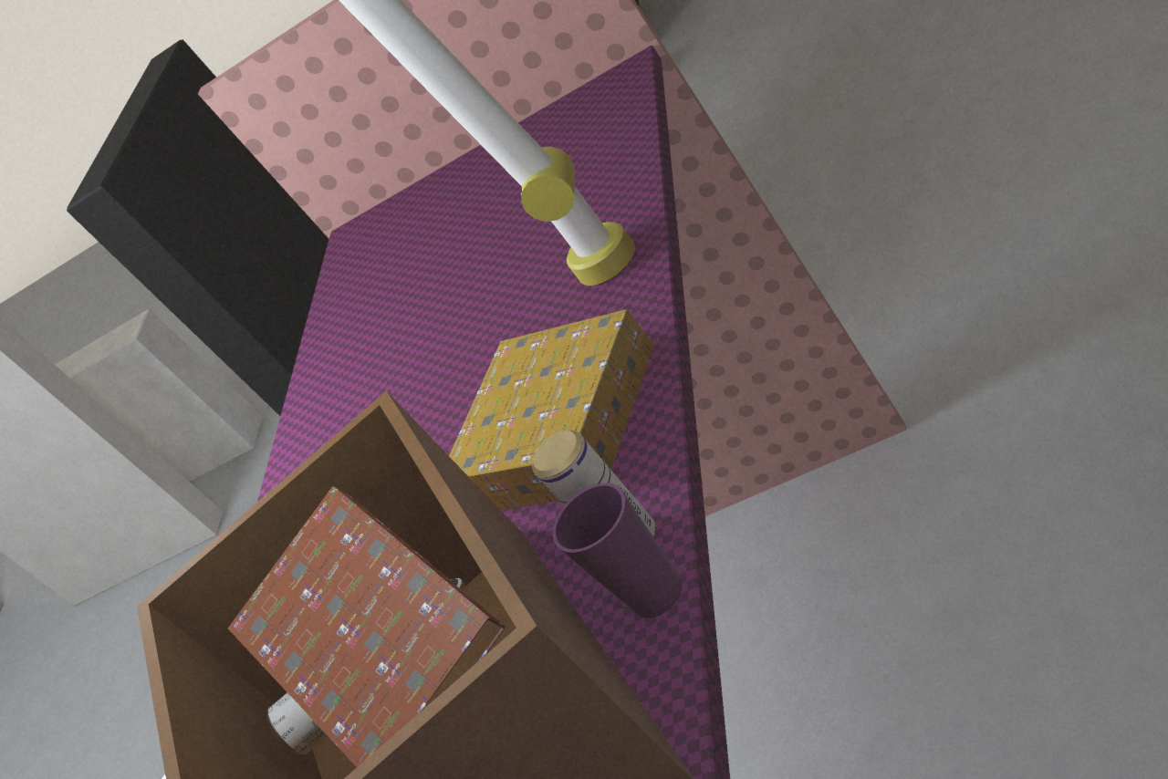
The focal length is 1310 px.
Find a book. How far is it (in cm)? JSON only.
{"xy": [360, 627], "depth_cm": 101.2}
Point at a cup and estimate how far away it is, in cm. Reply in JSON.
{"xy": [619, 550], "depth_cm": 107.6}
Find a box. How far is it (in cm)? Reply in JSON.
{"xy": [550, 399], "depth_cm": 134.7}
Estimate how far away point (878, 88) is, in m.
3.30
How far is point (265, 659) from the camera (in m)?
1.04
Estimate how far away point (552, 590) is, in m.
1.15
